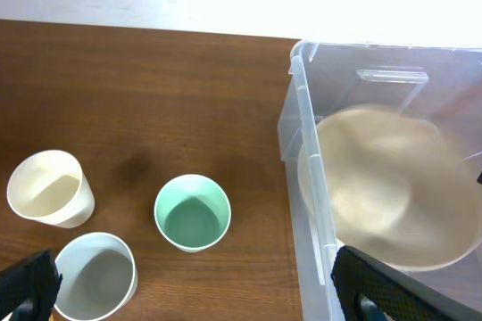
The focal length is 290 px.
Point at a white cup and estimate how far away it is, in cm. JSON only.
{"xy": [50, 194], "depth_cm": 34.1}
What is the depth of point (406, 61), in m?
0.340
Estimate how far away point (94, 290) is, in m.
0.330
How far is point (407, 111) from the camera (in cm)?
41.9
